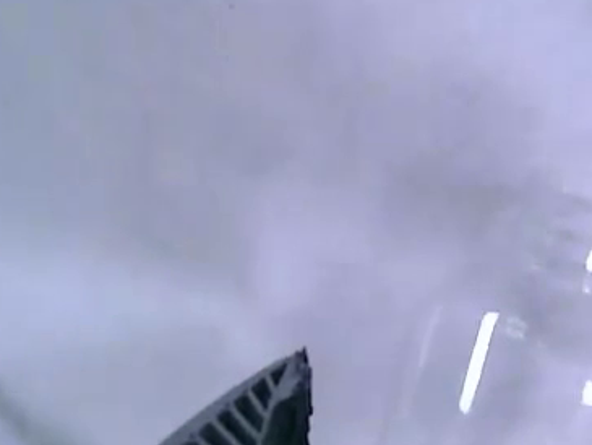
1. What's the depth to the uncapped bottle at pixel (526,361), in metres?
About 0.146 metres.
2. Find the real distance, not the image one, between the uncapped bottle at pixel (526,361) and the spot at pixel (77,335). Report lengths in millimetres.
I get 90 millimetres.
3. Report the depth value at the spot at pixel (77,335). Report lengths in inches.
Approximately 5.7 inches.
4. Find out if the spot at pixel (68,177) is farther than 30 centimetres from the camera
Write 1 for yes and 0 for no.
0
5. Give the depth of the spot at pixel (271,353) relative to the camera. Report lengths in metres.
That's 0.146 metres.
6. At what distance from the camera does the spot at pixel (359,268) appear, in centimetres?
Roughly 14.1 centimetres from the viewpoint.
